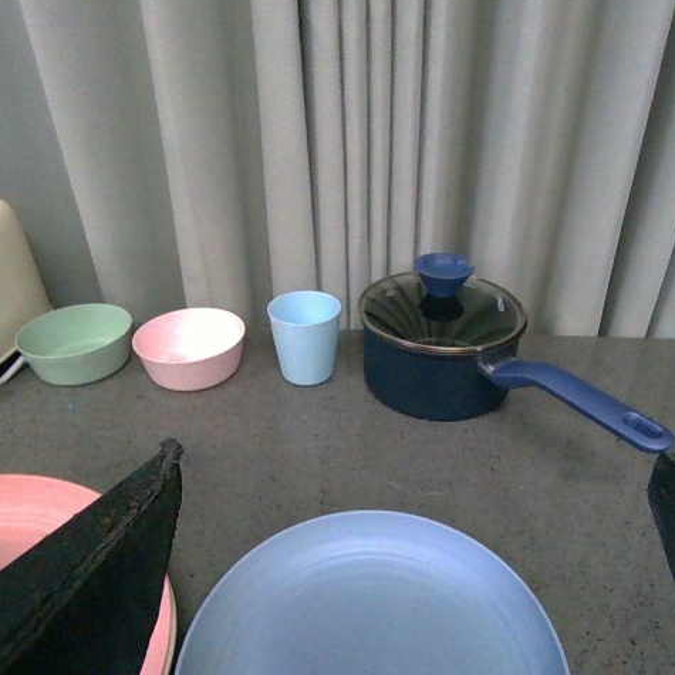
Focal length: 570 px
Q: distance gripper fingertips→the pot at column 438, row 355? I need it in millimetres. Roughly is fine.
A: Roughly 420 mm.
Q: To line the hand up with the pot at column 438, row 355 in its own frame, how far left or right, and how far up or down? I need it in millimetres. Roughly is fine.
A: Right by 58 mm / down by 201 mm.
